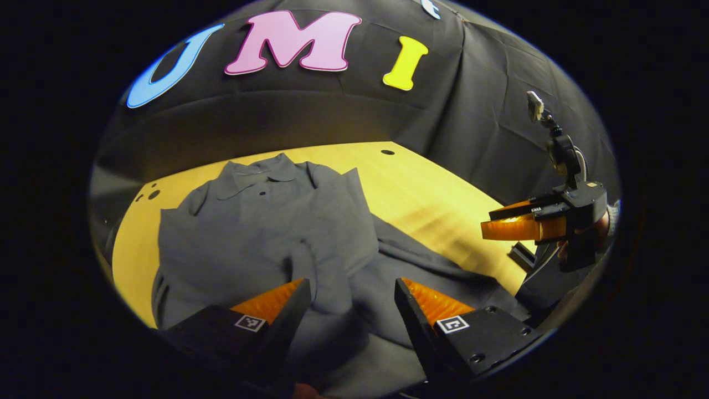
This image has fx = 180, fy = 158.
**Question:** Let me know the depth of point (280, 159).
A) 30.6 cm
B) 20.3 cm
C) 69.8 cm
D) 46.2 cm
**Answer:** D)

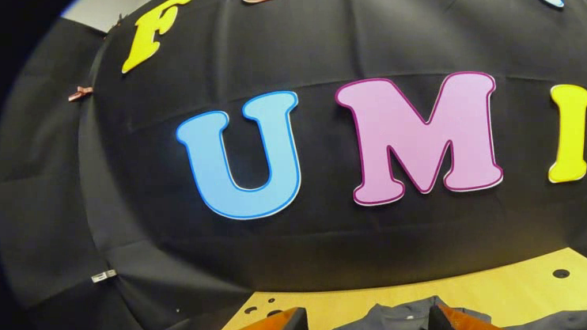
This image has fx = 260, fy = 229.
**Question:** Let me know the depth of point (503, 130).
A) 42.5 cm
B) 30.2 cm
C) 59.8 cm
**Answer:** A)

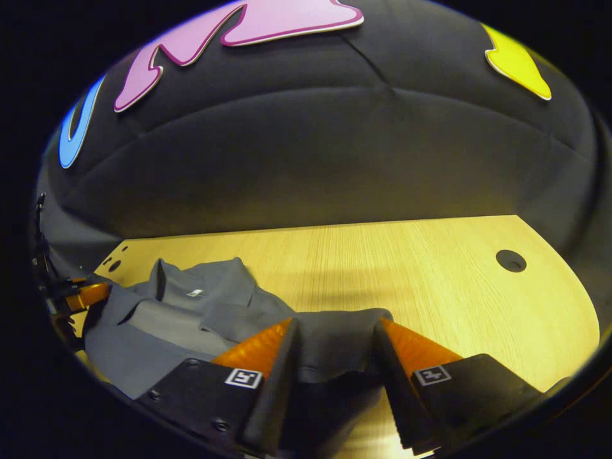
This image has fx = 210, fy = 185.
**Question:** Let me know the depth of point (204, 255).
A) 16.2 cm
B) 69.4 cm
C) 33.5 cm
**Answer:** C)

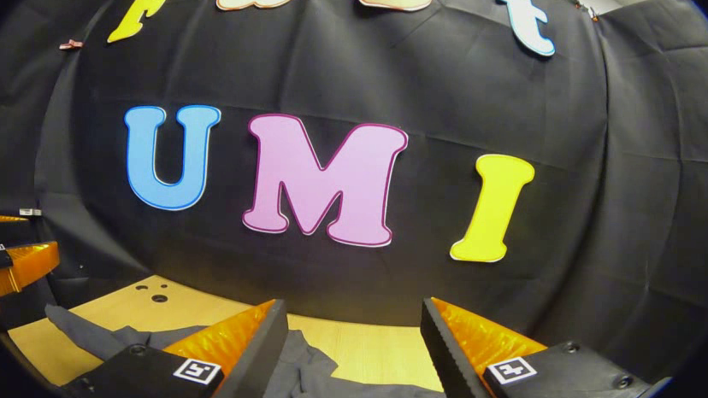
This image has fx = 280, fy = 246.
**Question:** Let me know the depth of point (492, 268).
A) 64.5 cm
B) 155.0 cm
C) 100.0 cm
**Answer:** A)

